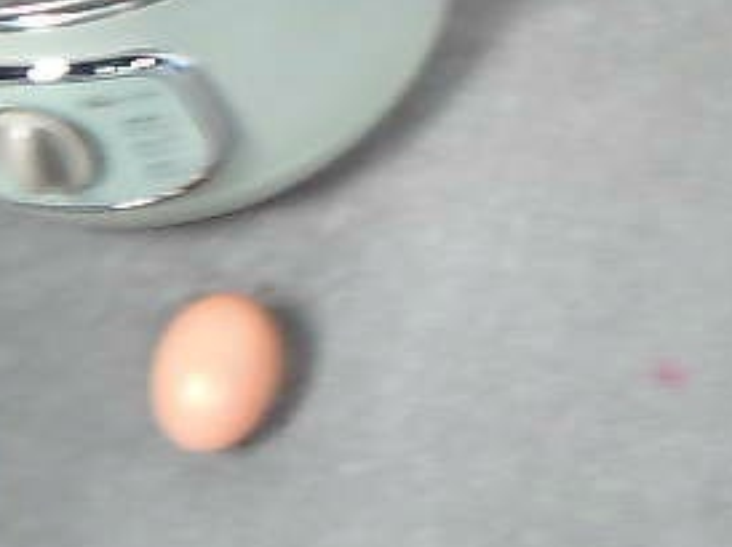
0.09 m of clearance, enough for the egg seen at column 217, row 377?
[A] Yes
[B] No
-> A
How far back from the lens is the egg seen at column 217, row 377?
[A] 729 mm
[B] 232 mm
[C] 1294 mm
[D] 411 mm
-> D
